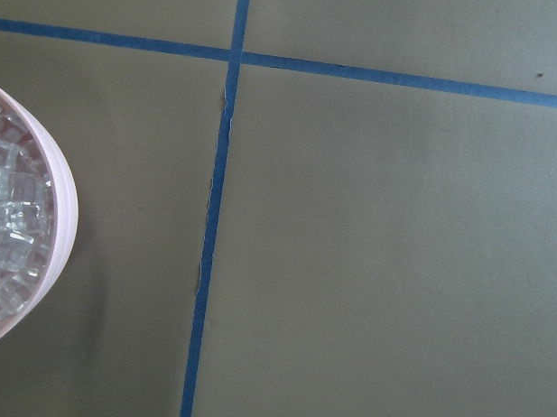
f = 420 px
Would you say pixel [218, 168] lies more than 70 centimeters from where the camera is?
No
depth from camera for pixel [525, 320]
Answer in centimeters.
About 36.3 centimeters
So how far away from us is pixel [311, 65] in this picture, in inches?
About 14.0 inches
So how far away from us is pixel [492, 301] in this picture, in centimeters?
About 36.3 centimeters
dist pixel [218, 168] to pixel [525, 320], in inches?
About 11.7 inches
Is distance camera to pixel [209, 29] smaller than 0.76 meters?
Yes
